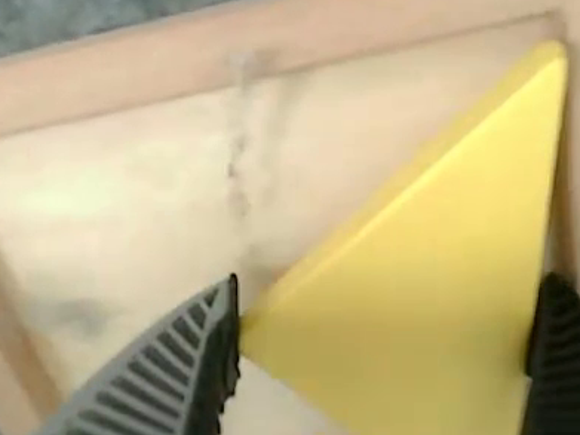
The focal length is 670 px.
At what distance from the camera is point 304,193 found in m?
0.123

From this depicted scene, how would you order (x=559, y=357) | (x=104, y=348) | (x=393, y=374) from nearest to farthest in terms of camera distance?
1. (x=559, y=357)
2. (x=393, y=374)
3. (x=104, y=348)

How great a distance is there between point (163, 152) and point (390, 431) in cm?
6.7

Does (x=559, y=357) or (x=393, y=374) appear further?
(x=393, y=374)

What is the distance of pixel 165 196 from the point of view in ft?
0.411

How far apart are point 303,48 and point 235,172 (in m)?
0.027

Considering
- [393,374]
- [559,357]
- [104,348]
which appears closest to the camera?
[559,357]

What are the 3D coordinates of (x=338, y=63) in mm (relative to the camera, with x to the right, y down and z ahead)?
(8, -26, 111)

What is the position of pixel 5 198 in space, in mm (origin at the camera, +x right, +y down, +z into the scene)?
(-53, -4, 128)

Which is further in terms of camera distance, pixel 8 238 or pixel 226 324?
pixel 8 238

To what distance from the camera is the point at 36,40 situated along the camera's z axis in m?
0.114

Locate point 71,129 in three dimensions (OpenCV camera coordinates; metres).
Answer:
(-0.039, -0.015, 0.120)

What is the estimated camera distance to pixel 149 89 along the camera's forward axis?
112 mm

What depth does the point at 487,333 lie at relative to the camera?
0.118 metres

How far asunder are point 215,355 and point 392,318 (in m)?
0.032

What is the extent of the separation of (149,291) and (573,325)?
79 mm

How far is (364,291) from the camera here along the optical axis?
11.5cm

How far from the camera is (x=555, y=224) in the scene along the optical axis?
0.124 m

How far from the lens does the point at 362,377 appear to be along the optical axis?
0.122m

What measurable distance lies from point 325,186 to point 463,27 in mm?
36

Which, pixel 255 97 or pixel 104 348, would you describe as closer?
pixel 255 97

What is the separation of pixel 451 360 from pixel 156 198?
0.203ft

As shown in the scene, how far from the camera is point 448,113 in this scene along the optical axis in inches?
4.46
